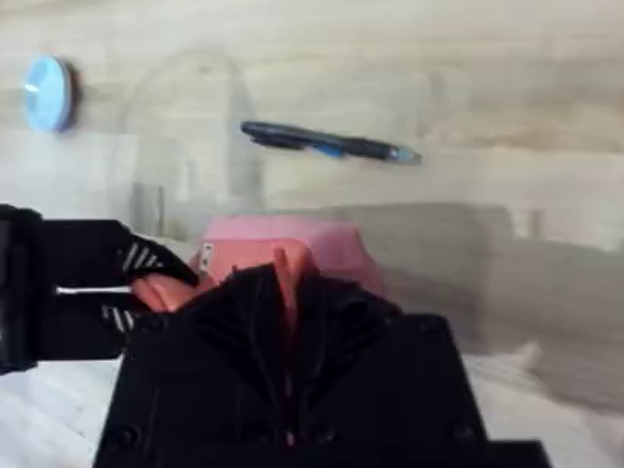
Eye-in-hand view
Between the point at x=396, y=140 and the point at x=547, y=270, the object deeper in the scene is the point at x=396, y=140.
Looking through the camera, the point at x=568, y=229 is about 31 cm away.
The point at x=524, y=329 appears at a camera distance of 32 cm.
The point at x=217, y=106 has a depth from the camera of 45 cm.
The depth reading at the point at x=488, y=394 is 33 cm.
